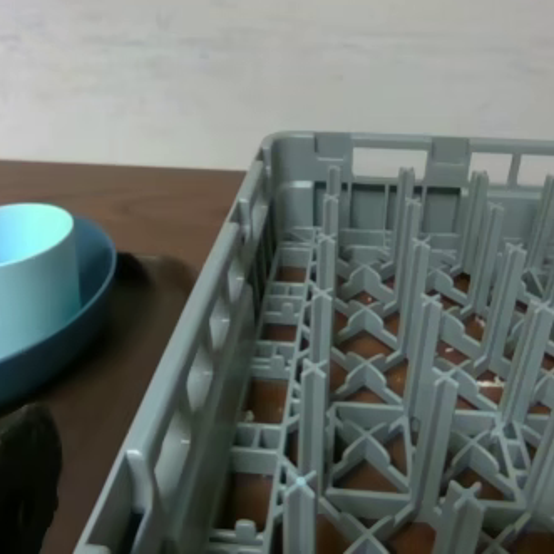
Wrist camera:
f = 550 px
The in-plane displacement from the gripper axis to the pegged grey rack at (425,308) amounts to 5.5 centimeters right and 6.4 centimeters down.
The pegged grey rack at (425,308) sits 17.8 centimeters from the gripper's fingertips.
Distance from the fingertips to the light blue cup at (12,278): 24.9 centimeters.
